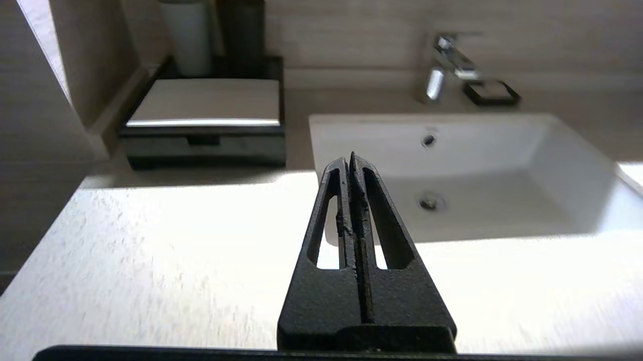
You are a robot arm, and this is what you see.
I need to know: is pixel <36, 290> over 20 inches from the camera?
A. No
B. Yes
A.
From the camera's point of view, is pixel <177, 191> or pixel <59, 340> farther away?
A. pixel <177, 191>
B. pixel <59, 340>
A.
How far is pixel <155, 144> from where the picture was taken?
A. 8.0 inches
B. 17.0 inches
B.
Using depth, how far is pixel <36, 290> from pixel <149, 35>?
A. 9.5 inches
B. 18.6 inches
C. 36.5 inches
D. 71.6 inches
B.
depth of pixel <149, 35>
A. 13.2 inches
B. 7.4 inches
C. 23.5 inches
C.
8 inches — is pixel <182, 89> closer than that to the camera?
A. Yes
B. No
B.
